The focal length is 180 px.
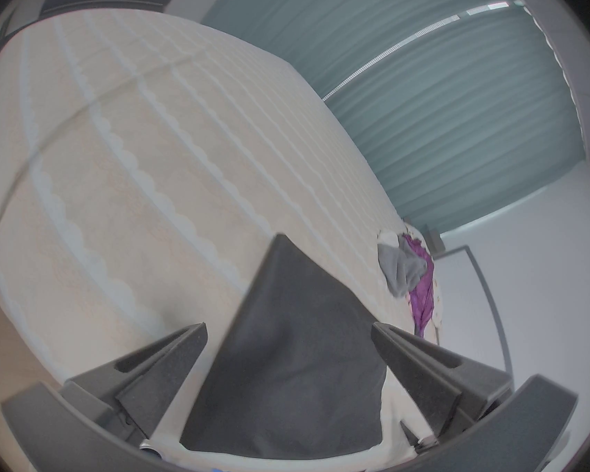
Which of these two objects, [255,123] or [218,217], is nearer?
[218,217]

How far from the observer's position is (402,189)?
148.9 centimetres

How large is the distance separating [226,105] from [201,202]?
0.689 ft

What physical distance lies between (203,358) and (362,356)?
0.753ft

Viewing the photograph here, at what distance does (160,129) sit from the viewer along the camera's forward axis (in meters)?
0.153

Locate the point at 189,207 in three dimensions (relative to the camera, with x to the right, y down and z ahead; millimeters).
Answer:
(-100, -28, 154)

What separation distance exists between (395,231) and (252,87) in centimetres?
88.1

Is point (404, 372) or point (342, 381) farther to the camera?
point (342, 381)

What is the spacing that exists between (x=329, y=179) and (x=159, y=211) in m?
0.393

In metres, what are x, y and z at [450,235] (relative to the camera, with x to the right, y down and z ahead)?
(1.573, -0.019, 1.475)

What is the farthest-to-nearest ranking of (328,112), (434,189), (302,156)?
(434,189) > (328,112) > (302,156)

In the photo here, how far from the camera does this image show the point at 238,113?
27.2 cm

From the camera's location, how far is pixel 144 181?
5.01 inches

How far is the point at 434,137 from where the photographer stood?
1.121 m

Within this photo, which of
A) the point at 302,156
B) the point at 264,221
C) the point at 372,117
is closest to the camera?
the point at 264,221

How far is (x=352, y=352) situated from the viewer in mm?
222

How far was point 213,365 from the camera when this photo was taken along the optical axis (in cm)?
10.9

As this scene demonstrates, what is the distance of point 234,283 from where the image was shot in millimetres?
160

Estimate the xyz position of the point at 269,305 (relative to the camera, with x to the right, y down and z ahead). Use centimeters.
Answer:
(-2.4, 6.7, 16.4)

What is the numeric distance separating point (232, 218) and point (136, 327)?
0.442ft

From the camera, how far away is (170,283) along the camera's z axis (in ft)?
0.389

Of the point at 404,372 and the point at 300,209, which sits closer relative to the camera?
the point at 404,372

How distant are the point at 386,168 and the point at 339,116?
595 mm
